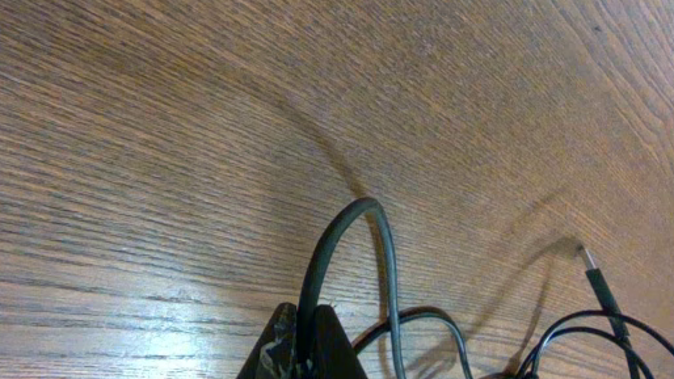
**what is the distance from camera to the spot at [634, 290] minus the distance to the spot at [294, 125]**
21.2 centimeters

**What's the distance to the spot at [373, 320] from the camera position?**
18.4 centimeters

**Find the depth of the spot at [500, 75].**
16.9 centimeters

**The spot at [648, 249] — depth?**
32.5 centimeters

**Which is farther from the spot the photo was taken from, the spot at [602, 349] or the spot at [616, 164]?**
The spot at [602, 349]

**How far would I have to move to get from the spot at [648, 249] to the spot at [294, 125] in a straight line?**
31.9 centimeters

